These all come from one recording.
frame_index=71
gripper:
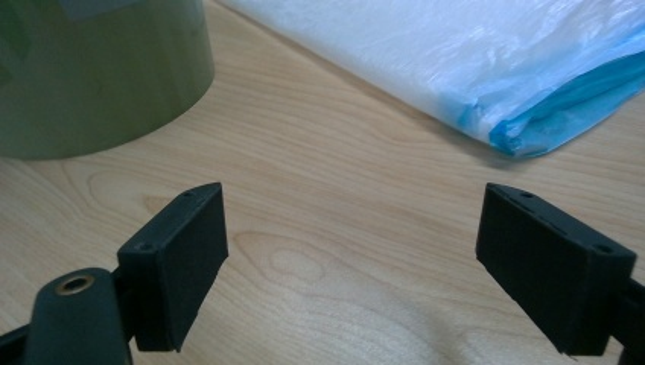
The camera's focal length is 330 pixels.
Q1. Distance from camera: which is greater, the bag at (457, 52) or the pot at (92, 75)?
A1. The bag

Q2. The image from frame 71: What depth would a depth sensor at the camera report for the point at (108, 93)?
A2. Approx. 18.1 centimeters

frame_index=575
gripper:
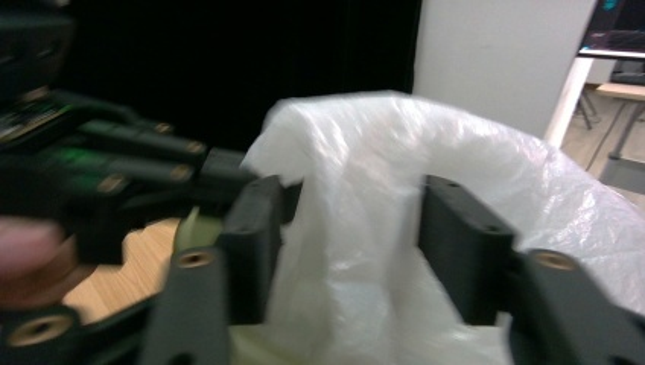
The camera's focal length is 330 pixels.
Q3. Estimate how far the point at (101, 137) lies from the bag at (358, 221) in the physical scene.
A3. Approx. 10.9 centimeters

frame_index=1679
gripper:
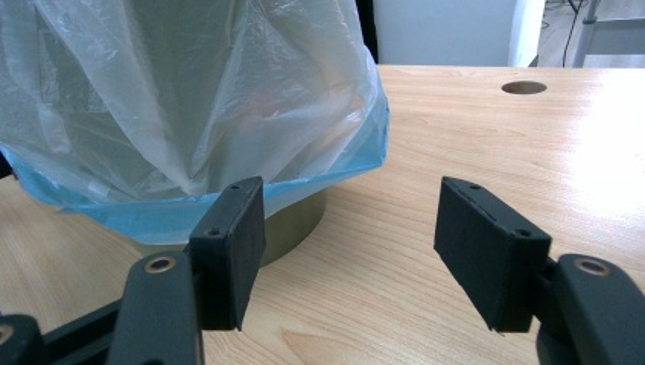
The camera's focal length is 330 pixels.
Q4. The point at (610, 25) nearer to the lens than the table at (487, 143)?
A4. No

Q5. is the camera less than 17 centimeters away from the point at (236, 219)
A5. Yes

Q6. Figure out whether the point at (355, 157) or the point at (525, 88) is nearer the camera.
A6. The point at (355, 157)

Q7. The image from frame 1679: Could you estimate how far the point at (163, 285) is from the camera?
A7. Approx. 6.2 centimeters

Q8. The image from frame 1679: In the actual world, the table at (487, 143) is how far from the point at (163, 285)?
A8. Approx. 32.4 centimeters

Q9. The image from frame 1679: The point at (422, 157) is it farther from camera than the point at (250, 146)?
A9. Yes

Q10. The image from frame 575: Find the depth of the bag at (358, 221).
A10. Approx. 10.4 centimeters

